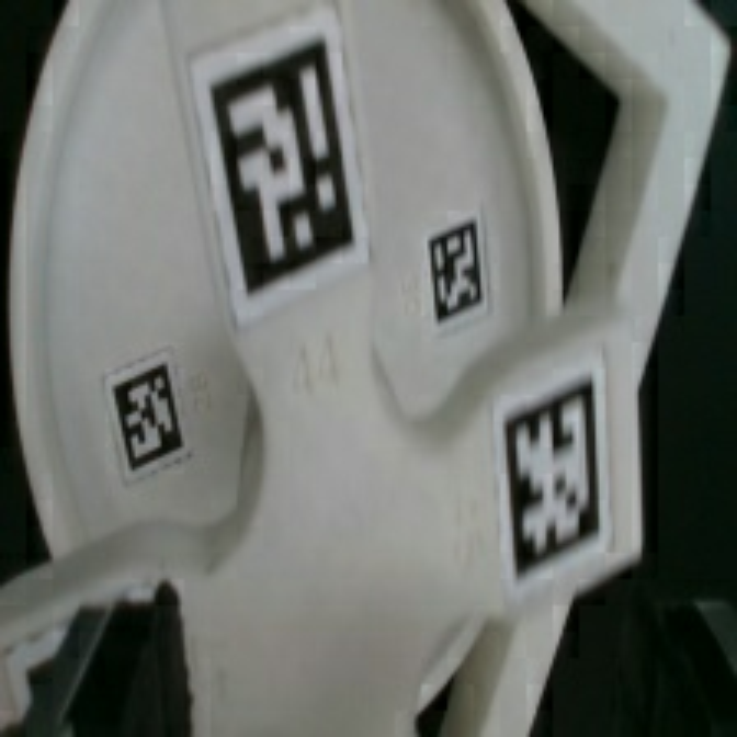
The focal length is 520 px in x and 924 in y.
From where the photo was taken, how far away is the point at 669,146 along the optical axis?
0.20 metres

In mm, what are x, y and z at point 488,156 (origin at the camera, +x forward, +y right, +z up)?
(211, 46, 47)

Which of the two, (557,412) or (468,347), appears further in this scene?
(468,347)

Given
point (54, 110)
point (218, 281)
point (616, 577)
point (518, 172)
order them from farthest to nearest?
point (616, 577), point (518, 172), point (54, 110), point (218, 281)

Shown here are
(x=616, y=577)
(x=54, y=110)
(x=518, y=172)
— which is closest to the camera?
(x=54, y=110)

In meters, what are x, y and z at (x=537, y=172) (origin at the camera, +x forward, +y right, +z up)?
(0.203, 0.064, 0.042)

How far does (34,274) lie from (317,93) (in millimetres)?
142

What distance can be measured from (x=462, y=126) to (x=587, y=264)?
0.207 ft

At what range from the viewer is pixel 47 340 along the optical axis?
19.0cm

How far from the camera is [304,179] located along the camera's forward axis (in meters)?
0.09

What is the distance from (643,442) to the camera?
0.24 meters

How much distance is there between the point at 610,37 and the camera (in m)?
0.19

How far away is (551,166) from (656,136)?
0.04 meters

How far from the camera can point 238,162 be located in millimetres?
89

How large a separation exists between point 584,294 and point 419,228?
71 mm

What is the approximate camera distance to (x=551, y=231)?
0.21m

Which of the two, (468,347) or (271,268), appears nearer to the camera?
(271,268)

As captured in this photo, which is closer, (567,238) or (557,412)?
(557,412)

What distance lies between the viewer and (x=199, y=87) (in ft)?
0.28

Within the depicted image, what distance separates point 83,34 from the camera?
0.563ft

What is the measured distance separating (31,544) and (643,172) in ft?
0.82

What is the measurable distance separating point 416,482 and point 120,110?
143 mm

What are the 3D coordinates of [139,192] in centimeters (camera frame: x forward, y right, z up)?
(19.1, -8.5, 3.5)
